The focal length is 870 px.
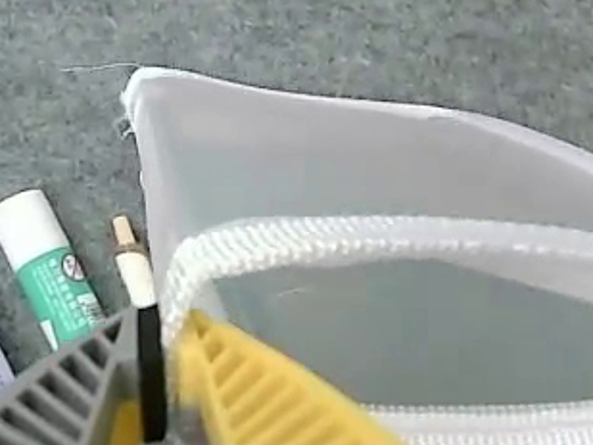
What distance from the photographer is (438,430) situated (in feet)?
0.466

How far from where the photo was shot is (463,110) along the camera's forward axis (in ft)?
1.148

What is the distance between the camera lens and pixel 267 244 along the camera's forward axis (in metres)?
0.131

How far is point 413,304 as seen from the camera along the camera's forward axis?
308 millimetres

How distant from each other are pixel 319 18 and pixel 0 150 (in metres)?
0.134

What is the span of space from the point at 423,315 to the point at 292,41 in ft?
0.377

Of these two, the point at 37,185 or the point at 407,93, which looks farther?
the point at 407,93

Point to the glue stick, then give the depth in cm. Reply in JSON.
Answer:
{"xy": [48, 269], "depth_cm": 26.8}

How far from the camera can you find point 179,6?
1.068ft

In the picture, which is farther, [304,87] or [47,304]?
[304,87]

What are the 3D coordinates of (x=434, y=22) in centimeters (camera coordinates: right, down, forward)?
(5.6, -8.2, 35.7)

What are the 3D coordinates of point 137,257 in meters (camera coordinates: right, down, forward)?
(-0.053, 0.012, 0.288)

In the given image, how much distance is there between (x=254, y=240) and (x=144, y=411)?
0.098 ft

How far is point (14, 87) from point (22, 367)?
0.319 ft

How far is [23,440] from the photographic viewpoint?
9.5cm

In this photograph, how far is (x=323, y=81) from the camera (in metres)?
0.334

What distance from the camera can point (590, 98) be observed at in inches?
14.51
